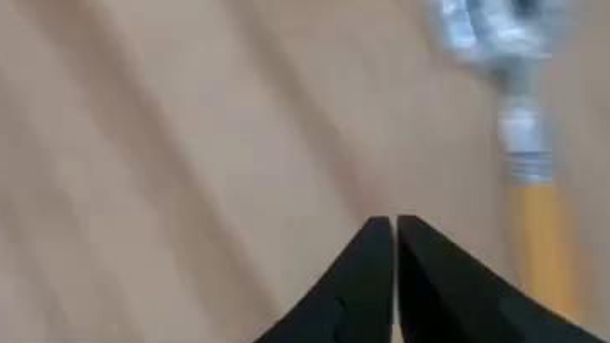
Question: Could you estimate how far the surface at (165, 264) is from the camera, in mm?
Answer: About 201 millimetres.

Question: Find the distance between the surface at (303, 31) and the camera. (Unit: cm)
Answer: About 19 centimetres.

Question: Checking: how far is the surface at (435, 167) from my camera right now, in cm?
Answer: About 18 centimetres.

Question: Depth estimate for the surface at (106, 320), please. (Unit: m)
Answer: About 0.21 metres.

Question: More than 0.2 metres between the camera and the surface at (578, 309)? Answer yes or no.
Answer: No.

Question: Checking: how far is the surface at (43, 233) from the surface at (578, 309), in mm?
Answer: About 190 millimetres.

